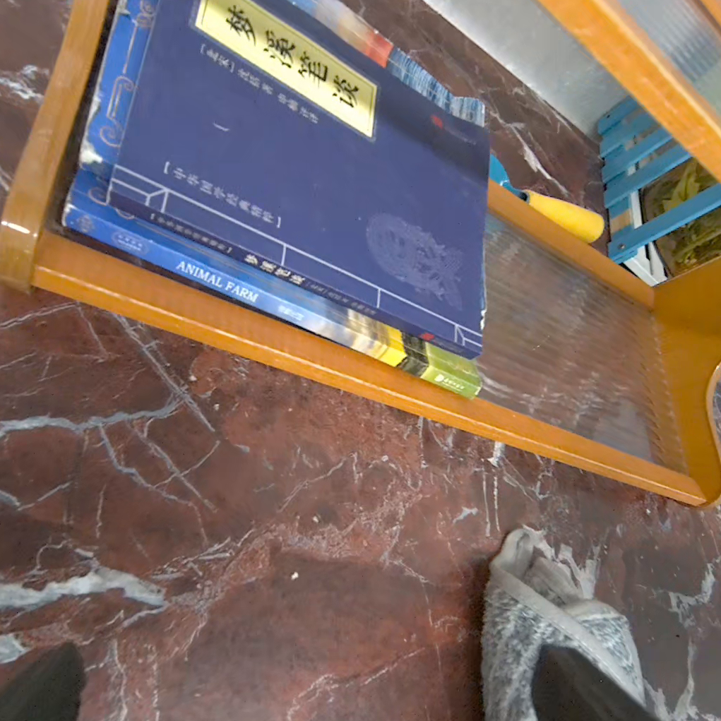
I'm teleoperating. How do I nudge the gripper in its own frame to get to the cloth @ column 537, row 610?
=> The fingertips will meet the cloth @ column 537, row 610 after a gripper-frame move of 113 millimetres to the right, 101 millimetres down and 102 millimetres forward.
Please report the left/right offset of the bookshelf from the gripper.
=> The lateral offset of the bookshelf from the gripper fingertips is 247 millimetres to the right.
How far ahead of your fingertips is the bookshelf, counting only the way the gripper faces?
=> The fingertips would draw level with the bookshelf after a forward move of 305 millimetres.
